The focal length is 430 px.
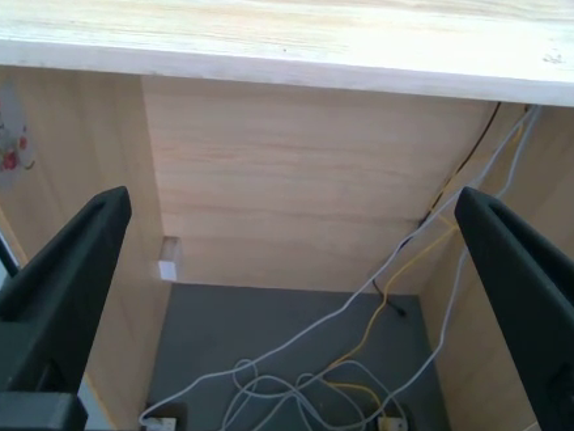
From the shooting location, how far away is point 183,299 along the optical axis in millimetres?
1183

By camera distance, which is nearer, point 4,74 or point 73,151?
point 4,74

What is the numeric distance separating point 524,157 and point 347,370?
63.6 centimetres

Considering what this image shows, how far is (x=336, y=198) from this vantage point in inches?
38.93

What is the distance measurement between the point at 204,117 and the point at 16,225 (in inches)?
17.26

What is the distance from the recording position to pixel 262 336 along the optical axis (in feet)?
3.719

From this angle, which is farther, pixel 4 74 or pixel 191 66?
pixel 4 74

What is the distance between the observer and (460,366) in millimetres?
1029

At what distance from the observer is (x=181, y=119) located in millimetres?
824

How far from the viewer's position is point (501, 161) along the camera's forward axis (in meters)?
0.898

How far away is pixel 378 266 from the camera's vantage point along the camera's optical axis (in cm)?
117.7

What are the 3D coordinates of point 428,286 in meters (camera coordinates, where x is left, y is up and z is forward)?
(-0.385, -0.196, 1.211)

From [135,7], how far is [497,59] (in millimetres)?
270

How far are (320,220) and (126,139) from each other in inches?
19.78

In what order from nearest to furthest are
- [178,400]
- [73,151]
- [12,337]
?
1. [12,337]
2. [73,151]
3. [178,400]

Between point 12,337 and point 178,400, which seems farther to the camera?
point 178,400

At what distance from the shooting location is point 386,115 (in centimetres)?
83.4

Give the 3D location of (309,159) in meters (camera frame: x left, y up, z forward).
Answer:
(-0.044, 0.115, 0.905)

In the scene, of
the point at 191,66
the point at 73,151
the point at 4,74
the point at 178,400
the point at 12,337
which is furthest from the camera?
the point at 178,400

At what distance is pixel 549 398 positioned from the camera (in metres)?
0.094

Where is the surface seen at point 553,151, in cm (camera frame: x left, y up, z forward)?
(-45.6, 11.0, 76.8)

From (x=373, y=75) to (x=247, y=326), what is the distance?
0.948 metres

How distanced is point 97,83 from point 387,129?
532 mm
